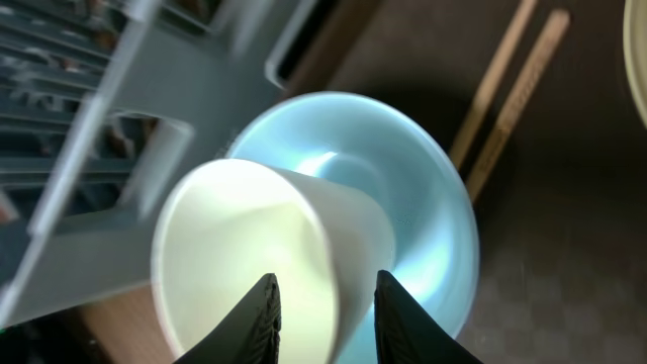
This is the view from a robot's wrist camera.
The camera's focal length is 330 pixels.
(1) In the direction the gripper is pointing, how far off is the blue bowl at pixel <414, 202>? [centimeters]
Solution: 6.8
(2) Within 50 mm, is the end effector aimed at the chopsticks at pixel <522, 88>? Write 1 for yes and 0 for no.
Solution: 0
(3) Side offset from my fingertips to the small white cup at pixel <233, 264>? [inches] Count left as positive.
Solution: 1.3
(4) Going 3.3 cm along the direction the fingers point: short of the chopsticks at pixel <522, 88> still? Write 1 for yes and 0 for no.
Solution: 1
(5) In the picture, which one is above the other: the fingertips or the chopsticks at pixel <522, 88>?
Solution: the chopsticks at pixel <522, 88>
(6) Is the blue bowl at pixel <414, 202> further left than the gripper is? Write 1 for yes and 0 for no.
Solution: 0
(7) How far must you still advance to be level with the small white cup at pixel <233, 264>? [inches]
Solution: 1.1
